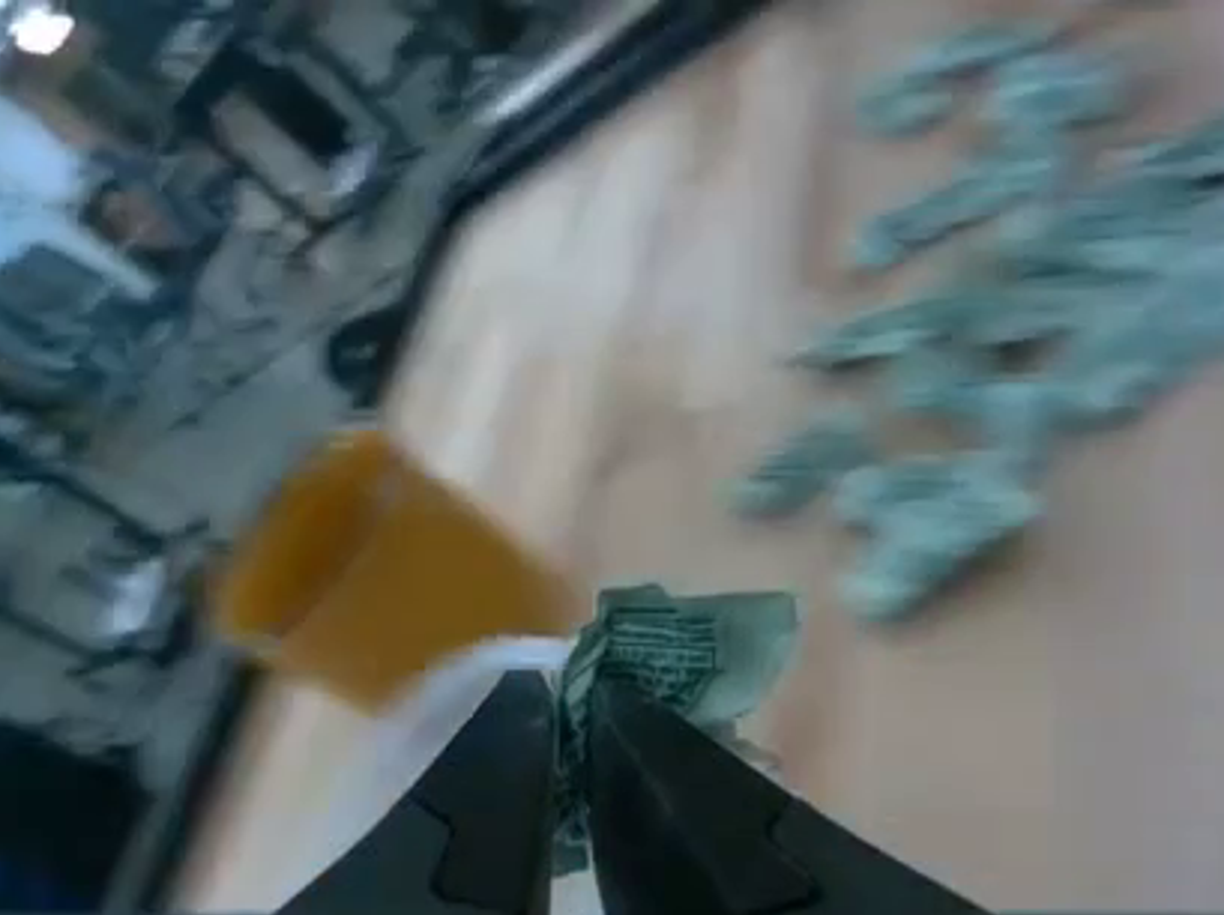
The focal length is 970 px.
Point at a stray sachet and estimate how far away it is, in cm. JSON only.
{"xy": [827, 447], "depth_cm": 31.7}
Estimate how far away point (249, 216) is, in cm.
393.8
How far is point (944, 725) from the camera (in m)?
0.243
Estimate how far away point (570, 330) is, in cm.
51.6
